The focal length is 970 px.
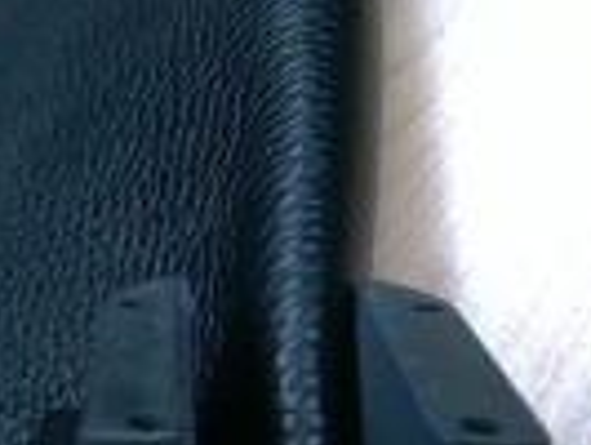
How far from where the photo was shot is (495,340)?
129mm

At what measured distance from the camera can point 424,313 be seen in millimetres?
93

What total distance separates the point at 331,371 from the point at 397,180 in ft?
0.18

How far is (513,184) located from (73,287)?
0.207 feet

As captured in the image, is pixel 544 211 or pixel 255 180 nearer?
pixel 255 180

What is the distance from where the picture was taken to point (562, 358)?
125 millimetres

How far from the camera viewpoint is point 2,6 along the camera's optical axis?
0.570ft

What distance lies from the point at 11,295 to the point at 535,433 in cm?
7.4

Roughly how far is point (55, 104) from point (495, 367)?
9.1 centimetres

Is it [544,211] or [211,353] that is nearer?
[211,353]

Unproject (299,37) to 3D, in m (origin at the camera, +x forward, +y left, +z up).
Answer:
(0.126, 0.000, 0.023)

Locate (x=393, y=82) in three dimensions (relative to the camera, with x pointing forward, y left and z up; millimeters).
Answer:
(158, -15, 22)

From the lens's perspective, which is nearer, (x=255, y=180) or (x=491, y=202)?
(x=255, y=180)

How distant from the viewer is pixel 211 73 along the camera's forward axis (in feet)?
0.44

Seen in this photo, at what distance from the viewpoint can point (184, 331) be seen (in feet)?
0.29

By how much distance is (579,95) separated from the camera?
14.4cm

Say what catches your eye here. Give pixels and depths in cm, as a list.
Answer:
- black leather wallet [126, 193]: 12.5 cm

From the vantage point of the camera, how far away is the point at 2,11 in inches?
6.79
